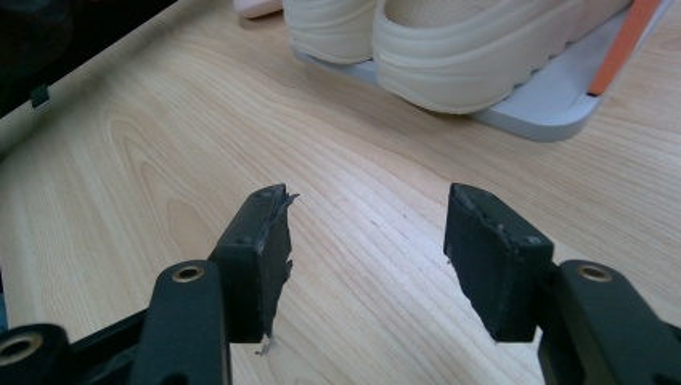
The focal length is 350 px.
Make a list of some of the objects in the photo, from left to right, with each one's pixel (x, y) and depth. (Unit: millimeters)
black object: [39, 97]; 415 mm
black object: [196, 308]; 74 mm
beige shoe: [333, 31]; 236 mm
beige shoe: [453, 56]; 172 mm
gray plastic tray: [554, 105]; 191 mm
black object: [596, 328]; 66 mm
orange strip: [627, 32]; 169 mm

